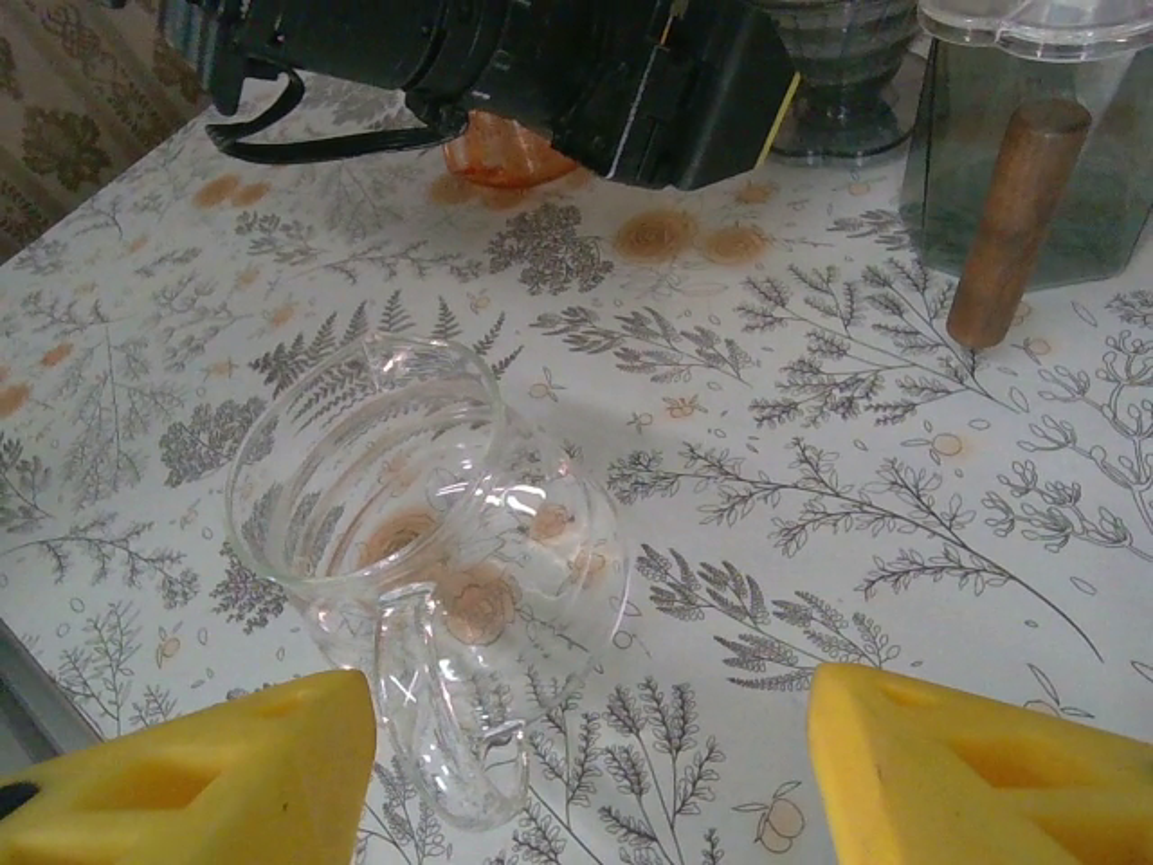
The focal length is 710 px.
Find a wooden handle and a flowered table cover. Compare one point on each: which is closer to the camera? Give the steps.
Wooden handle: at (1047, 130), depth ≈ 18.5 cm
Flowered table cover: at (842, 487), depth ≈ 24.1 cm
Comparison: 18.5 < 24.1
Closer to the camera: wooden handle
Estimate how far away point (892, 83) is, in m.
0.326
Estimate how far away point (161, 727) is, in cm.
7.3
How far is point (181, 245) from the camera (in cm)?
48.1
